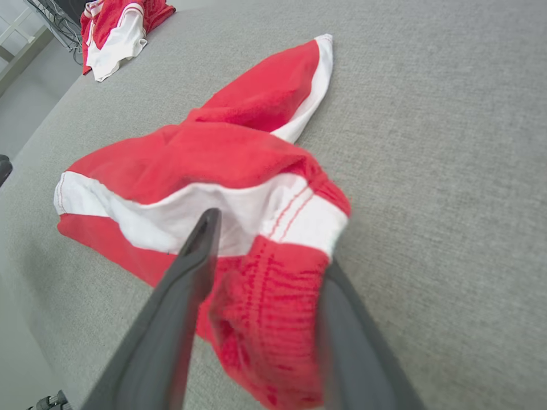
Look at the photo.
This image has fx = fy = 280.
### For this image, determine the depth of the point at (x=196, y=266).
0.083 metres

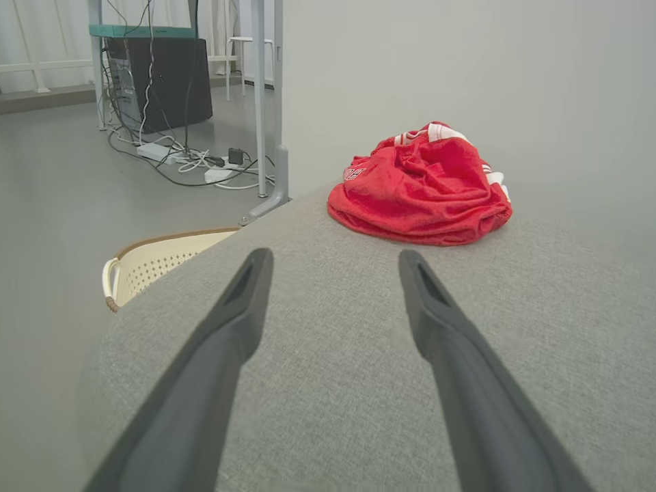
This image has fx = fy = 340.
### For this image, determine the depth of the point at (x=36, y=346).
0.755 metres

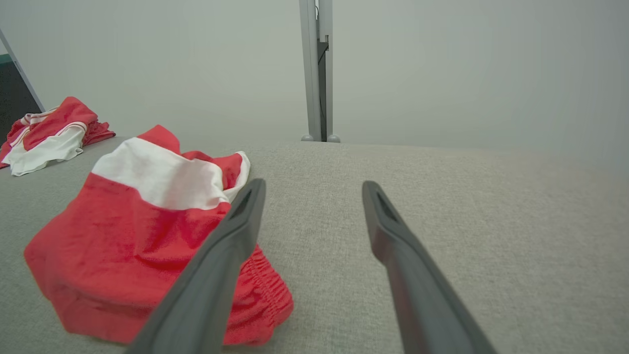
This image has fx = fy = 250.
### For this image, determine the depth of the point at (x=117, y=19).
0.642 metres

